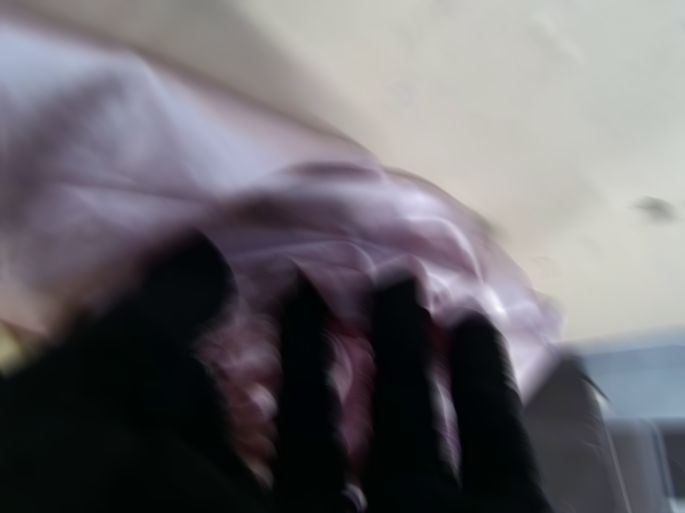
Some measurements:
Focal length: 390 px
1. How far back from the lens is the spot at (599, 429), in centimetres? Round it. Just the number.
37
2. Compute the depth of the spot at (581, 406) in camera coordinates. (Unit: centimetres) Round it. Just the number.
39
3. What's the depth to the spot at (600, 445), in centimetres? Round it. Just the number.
37
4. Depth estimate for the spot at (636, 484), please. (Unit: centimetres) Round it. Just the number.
34
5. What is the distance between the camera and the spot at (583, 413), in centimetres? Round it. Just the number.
39
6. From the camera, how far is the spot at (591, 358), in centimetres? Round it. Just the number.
40
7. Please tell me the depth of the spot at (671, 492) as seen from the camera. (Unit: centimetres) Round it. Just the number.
33
